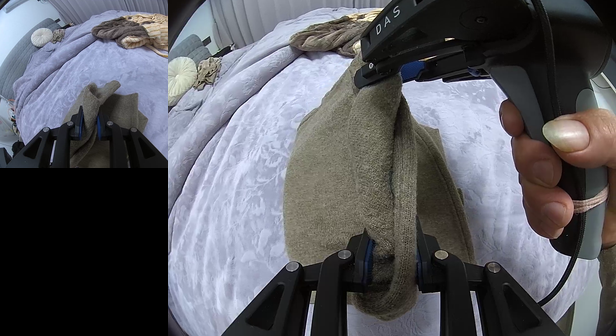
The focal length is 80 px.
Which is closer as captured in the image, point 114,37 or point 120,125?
point 120,125

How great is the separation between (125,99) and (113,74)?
109 mm

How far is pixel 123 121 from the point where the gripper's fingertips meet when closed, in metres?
0.126

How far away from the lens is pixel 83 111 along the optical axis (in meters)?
0.103

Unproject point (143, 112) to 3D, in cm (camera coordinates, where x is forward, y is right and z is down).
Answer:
(16.8, 16.6, 7.9)

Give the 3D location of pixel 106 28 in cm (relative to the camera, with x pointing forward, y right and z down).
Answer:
(39.5, 13.1, -35.0)

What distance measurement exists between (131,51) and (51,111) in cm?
47.1

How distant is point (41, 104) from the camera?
1.374 ft

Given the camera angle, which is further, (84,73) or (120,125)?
(84,73)

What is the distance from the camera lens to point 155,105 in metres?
0.151

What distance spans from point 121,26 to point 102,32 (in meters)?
0.201

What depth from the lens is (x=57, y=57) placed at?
1.621 ft

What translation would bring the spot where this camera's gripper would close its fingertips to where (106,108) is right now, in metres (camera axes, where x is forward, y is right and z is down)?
(0.103, 0.061, 0.032)

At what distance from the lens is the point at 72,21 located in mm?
1546

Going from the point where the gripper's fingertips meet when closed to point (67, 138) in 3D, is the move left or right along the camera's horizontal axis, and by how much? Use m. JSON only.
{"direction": "left", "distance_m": 0.025}

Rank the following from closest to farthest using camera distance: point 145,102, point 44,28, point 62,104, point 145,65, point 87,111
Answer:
point 87,111 < point 145,102 < point 145,65 < point 62,104 < point 44,28

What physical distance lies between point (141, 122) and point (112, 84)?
141 mm

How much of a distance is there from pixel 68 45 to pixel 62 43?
20.51 inches

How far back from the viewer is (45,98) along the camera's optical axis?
17.26 inches

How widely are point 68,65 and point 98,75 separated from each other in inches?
9.36

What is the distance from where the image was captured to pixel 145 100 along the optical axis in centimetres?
17.7

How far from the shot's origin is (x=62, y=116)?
31.2 cm

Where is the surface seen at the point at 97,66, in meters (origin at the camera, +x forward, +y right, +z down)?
(0.344, 0.059, -0.078)

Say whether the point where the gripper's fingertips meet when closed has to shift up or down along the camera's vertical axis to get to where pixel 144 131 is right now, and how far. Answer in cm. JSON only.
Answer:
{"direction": "down", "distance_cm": 8.4}

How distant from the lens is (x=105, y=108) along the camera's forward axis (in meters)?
0.233

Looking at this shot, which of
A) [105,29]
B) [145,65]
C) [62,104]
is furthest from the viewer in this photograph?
[105,29]
